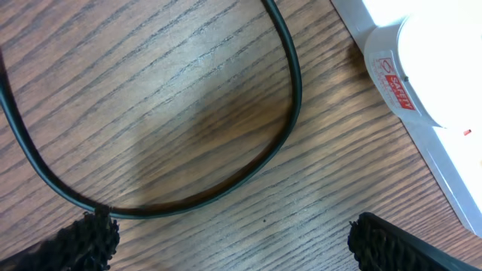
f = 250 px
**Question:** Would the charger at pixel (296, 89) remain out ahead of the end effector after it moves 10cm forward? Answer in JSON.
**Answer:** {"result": false}

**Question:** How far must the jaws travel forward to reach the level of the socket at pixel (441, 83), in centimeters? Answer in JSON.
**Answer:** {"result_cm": 1.7}

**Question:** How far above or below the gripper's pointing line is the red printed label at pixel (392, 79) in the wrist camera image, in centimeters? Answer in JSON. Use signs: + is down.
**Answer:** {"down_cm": -5.1}

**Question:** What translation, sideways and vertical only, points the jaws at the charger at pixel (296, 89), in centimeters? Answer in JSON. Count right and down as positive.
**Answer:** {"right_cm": 3.1, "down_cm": -3.8}

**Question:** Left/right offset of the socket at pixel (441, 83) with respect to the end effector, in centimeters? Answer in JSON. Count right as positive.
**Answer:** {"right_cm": 7.4}

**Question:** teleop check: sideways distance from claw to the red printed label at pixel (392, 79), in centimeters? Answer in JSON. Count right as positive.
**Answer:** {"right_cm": 6.1}

